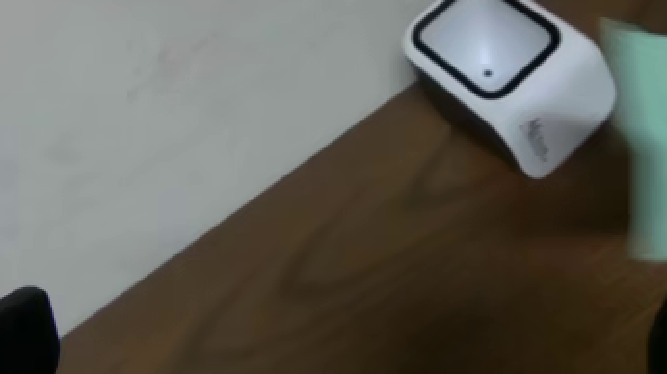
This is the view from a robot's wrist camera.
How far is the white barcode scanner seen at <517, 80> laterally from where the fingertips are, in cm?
right 10.8 centimetres
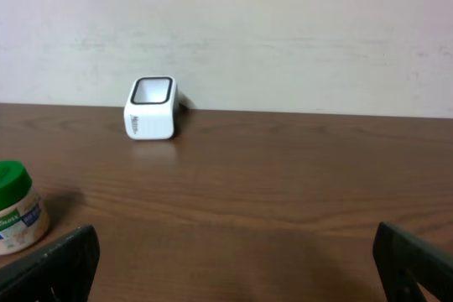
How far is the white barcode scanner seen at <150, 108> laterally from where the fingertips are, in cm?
left 14.8 centimetres
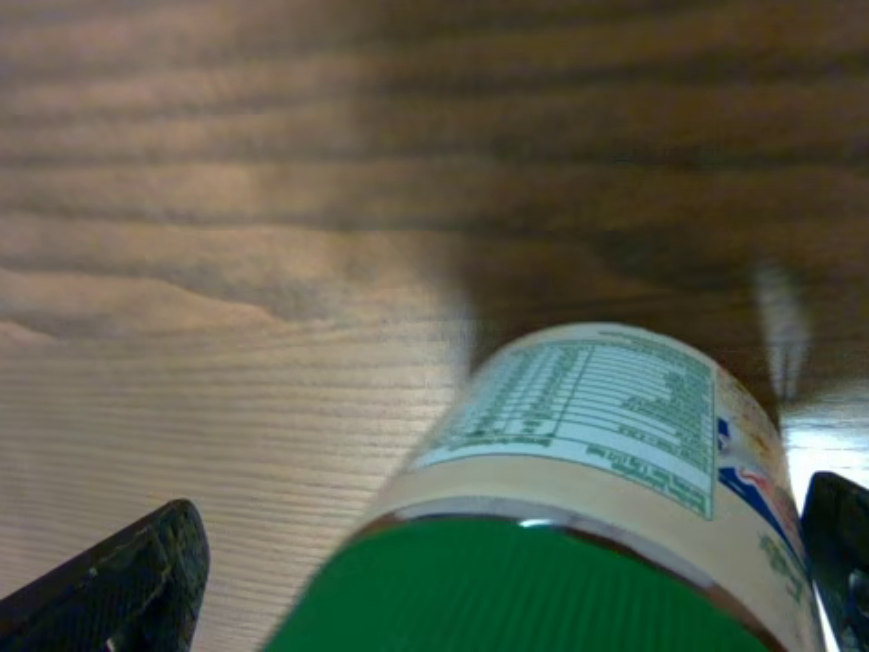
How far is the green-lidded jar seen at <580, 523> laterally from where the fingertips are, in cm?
right 1.0 centimetres
